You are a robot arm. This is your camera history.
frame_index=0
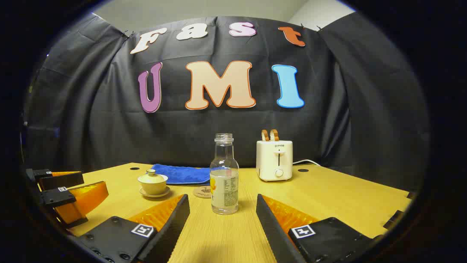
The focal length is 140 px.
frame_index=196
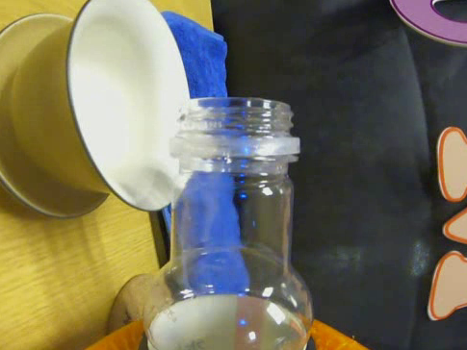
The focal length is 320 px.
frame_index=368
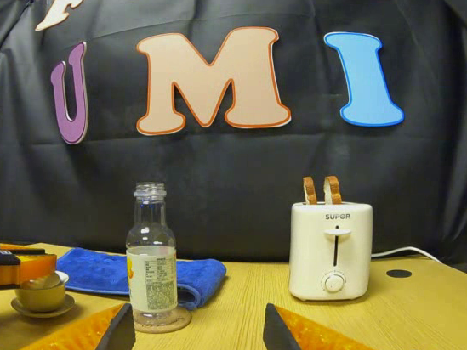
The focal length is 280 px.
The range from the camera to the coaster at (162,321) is 28cm.
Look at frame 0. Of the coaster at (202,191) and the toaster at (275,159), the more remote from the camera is the toaster.
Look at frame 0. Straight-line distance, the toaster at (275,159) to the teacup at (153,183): 39cm.
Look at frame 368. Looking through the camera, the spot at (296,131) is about 58cm away.
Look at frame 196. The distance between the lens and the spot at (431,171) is 38cm.
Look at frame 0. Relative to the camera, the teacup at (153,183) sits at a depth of 27cm.
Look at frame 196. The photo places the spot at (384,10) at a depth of 40cm.
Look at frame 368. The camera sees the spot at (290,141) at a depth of 58cm.
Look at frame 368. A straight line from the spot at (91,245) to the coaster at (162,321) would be 51cm long.
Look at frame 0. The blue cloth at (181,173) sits 45cm from the camera.
